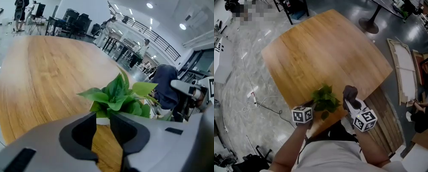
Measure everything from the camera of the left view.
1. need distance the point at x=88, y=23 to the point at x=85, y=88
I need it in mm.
3796 millimeters or so.
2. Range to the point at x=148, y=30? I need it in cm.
Its depth is about 413.4 centimeters.
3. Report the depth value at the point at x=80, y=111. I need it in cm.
It's 19.6 centimeters away.
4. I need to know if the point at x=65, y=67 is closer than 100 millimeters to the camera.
no
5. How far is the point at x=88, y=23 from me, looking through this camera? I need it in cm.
Depth: 229.2 centimeters.
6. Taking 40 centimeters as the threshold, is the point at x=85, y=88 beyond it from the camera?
no
